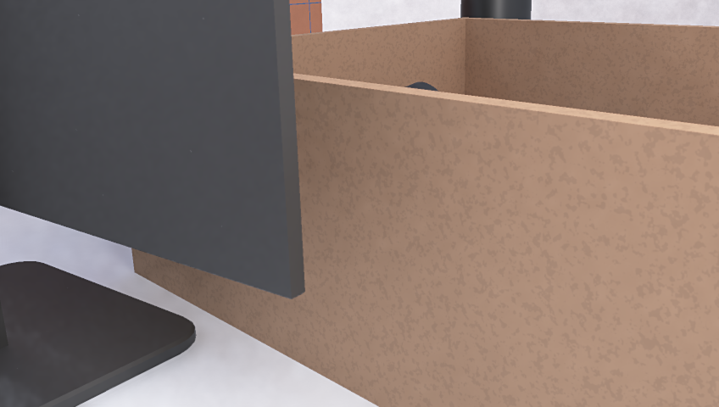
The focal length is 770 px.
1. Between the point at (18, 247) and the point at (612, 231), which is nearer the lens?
The point at (612, 231)
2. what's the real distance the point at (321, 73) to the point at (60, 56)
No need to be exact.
34 centimetres
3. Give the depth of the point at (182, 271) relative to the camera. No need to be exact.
54 centimetres
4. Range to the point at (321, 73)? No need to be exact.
68 centimetres
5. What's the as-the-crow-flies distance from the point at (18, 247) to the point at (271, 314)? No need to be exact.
32 centimetres
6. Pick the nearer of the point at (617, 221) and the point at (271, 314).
The point at (617, 221)
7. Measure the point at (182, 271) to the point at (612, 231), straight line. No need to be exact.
34 centimetres
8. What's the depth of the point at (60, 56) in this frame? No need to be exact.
36 centimetres
